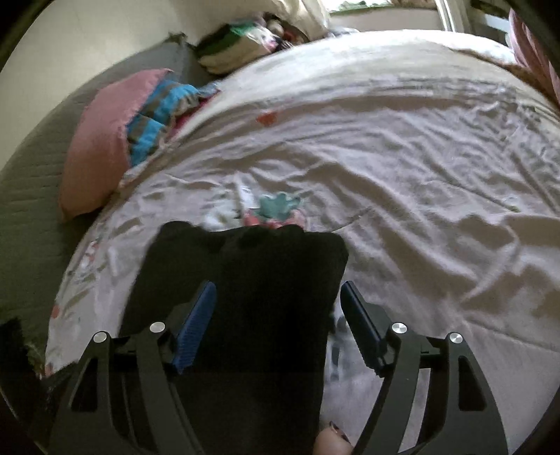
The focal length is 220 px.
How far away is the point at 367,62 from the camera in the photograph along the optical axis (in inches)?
16.45

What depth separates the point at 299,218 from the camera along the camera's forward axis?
0.683ft

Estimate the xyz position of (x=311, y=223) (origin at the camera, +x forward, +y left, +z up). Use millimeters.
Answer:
(198, -31, 6)

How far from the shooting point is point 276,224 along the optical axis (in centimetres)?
21.6

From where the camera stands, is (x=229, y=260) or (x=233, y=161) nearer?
(x=229, y=260)

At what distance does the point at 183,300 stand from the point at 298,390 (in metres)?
0.113

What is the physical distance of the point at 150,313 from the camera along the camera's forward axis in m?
0.157

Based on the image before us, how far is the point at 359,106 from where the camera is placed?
10.40 inches

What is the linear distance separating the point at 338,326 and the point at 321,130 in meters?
0.245

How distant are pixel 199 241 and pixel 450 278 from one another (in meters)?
0.219

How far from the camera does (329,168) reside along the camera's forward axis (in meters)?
0.222

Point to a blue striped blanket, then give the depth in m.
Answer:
[153, 119], 0.574 m

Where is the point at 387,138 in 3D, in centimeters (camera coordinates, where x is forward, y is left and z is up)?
(21.0, -12.8, 10.7)

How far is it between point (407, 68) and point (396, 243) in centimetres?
45.9

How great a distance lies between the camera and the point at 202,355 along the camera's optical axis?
0.123 meters

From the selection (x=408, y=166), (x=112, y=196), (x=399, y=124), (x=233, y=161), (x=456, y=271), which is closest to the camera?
(x=456, y=271)

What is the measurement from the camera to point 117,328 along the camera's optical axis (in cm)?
24.3

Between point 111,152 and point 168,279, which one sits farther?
point 111,152

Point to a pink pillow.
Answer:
(101, 140)
